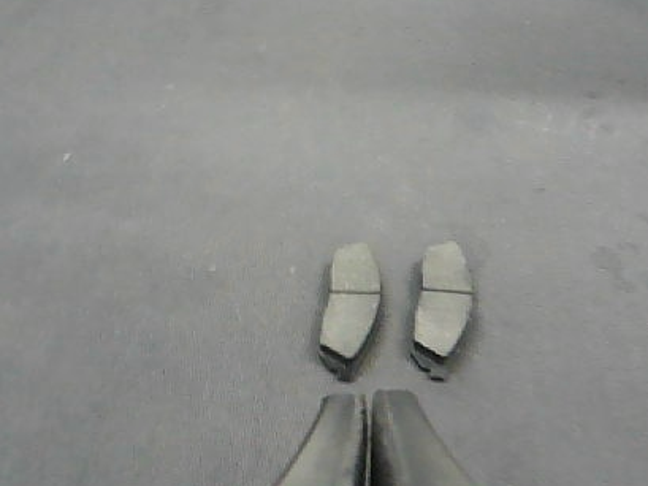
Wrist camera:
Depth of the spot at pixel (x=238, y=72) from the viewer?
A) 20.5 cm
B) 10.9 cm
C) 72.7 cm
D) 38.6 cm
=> C) 72.7 cm
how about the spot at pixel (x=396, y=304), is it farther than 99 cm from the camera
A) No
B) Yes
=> A) No
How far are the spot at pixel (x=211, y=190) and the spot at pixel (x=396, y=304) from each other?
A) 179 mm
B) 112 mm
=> A) 179 mm
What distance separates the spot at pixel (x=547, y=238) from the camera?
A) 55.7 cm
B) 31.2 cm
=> A) 55.7 cm
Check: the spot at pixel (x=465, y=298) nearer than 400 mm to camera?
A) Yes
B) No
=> B) No
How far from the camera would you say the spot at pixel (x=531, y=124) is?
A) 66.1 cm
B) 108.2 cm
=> A) 66.1 cm
